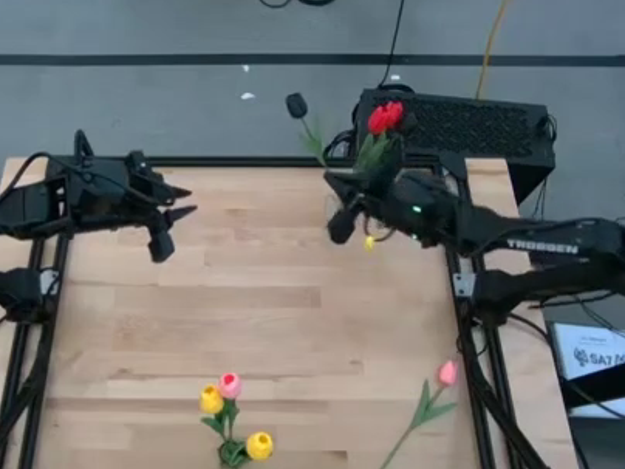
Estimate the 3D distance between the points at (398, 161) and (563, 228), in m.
0.267
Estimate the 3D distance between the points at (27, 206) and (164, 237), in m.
0.198
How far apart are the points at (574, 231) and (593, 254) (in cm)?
3.9
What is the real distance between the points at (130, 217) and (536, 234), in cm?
59.9
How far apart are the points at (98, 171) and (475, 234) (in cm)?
55.6
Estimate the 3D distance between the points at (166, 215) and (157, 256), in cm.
6.7
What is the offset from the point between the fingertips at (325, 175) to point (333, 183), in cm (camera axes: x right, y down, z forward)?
1.0, 1.6, -2.3
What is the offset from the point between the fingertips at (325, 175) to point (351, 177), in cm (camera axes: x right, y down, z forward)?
4.1, 0.6, -3.1
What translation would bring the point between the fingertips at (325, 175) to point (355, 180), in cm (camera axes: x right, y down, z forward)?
4.4, 1.3, -4.0
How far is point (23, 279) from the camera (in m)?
0.906
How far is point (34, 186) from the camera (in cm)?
69.4
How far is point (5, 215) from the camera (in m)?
0.676
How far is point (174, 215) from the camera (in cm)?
79.4
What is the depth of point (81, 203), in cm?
68.3
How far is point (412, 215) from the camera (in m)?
0.742
